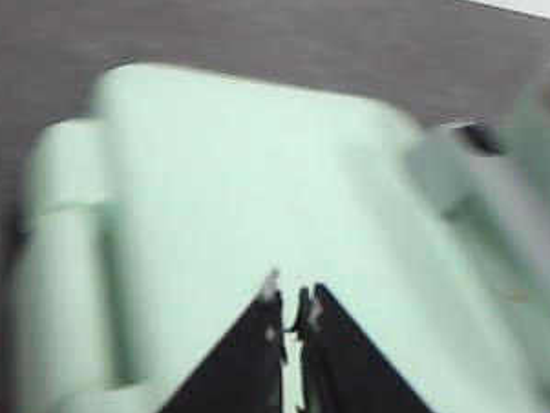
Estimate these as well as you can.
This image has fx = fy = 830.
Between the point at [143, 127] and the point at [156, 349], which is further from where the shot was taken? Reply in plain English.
The point at [143, 127] is further.
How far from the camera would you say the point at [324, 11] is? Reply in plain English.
It's roughly 71.4 cm from the lens.
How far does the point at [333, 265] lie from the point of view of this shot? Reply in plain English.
30.9 cm.
